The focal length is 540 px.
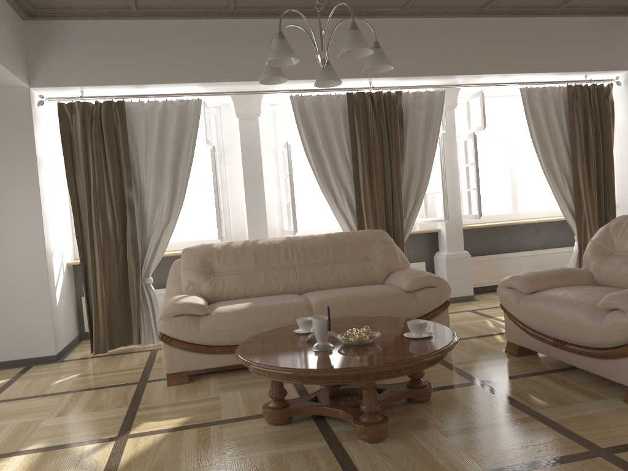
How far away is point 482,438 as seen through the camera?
2435 mm

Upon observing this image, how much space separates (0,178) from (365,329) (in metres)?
3.45

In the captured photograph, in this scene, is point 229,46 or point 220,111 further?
point 220,111

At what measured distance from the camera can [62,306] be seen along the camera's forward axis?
4.93m

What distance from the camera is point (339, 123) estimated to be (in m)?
5.24

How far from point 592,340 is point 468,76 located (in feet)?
10.7

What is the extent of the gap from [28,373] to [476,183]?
4507 millimetres

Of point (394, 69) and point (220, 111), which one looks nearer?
point (394, 69)

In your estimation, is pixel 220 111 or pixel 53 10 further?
pixel 220 111

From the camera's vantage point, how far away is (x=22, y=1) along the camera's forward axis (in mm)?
4190

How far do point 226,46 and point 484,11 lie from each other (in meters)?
2.50

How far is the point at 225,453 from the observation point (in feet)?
8.20

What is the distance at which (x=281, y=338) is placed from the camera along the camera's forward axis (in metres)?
3.02

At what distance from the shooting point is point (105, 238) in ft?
15.6

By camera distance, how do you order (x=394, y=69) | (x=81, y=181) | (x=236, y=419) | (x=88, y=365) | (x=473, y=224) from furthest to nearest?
(x=473, y=224)
(x=394, y=69)
(x=81, y=181)
(x=88, y=365)
(x=236, y=419)

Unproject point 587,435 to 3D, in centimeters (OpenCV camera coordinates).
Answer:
(120, 88, 239)

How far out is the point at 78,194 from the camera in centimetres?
474

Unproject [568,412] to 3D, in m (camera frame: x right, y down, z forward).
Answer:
(1.24, 0.86, 2.65)

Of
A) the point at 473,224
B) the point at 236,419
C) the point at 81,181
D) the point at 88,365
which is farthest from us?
the point at 473,224

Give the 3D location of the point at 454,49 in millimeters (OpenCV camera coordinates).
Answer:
(1363, -1802, 5266)

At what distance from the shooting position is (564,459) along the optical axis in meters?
2.18

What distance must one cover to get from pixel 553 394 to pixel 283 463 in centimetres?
153

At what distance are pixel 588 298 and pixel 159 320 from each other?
262 cm
